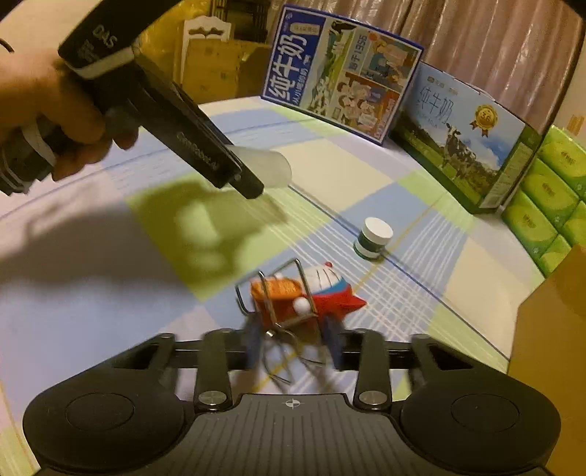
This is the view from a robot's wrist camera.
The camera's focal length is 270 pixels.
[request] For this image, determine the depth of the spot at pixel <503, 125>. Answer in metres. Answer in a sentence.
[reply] The spot at pixel <503, 125> has a depth from the camera of 0.31 metres.
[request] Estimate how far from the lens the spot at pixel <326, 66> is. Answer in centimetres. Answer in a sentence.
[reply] Measured from the camera, the spot at pixel <326, 66> is 43 centimetres away.
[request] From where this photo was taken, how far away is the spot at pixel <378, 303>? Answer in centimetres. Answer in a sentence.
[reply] From the lens, the spot at pixel <378, 303> is about 22 centimetres away.
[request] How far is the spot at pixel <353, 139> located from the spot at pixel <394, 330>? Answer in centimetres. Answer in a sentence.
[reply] The spot at pixel <353, 139> and the spot at pixel <394, 330> sit about 39 centimetres from each other.
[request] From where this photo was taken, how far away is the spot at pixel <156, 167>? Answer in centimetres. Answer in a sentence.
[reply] The estimated depth of the spot at pixel <156, 167> from the camera is 27 centimetres.
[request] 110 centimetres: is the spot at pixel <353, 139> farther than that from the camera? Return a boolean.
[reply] False
